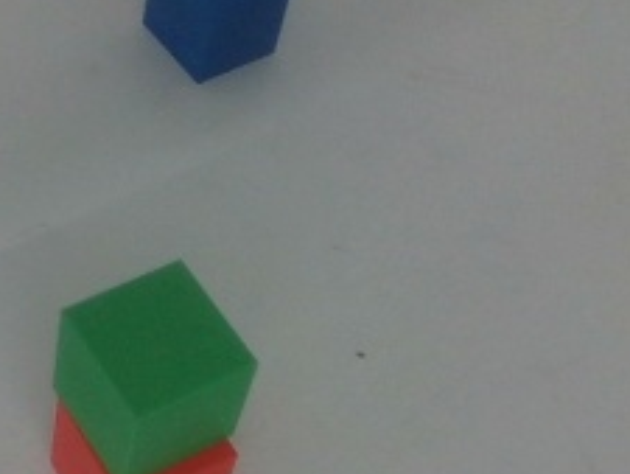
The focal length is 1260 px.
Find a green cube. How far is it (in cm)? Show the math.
Position in the image: (158, 366)
Opposite edges: (101, 292), (203, 449)
Size in pixels = sqrt((203 - 101)**2 + (449 - 292)**2) = 187 px
Actual size ~ 7.0 cm
Distance = focal length * actual size / size in pixels = 1260 * 7.0 / 187 = 47.2 cm
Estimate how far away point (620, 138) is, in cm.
66.7
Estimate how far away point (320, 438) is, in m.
0.544
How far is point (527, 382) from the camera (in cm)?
57.2
